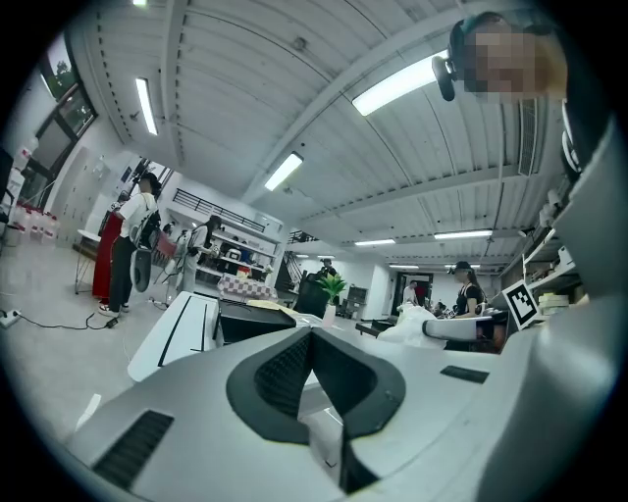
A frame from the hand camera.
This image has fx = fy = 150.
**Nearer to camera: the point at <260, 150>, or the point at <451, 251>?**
the point at <260, 150>

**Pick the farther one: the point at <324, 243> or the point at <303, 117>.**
the point at <324, 243>

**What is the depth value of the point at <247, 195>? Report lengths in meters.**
3.71 m

